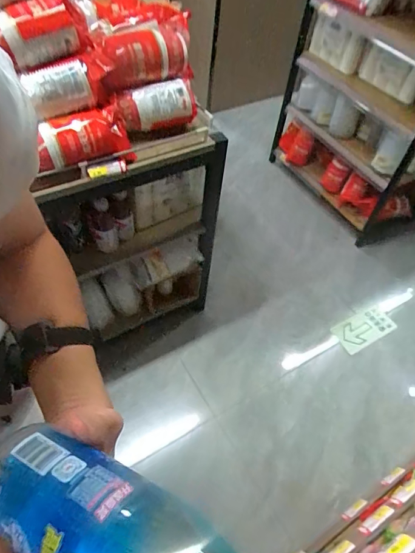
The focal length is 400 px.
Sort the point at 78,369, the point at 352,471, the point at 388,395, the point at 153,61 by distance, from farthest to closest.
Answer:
1. the point at 388,395
2. the point at 352,471
3. the point at 153,61
4. the point at 78,369

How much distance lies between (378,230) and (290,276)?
1.676ft

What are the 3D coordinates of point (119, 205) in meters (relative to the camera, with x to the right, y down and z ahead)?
(-0.241, -0.195, 1.099)

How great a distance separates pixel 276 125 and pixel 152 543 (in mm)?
2275

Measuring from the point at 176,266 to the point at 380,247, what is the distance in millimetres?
1139

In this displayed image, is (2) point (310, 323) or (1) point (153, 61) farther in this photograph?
(2) point (310, 323)

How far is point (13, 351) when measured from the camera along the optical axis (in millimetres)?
405

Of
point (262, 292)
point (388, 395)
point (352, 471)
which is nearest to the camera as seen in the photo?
point (352, 471)

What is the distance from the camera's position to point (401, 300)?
1868mm

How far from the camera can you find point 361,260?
1.966m

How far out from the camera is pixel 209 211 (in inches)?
49.33

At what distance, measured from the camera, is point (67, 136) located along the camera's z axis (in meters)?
0.850

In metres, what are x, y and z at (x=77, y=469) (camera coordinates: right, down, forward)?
(-0.072, 0.106, 0.222)

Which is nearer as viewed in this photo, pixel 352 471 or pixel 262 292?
pixel 352 471

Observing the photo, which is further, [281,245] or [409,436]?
[281,245]

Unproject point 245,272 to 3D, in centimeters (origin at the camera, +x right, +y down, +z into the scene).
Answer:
(18.4, -2.1, 194.8)

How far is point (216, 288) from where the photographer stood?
6.152ft

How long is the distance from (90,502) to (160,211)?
1.169 metres

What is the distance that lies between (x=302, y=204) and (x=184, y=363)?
3.528 ft

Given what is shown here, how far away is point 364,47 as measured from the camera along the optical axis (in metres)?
1.528

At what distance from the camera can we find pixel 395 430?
1.562 meters

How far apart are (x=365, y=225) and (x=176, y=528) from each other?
6.652 ft

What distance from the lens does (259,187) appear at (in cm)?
220.6
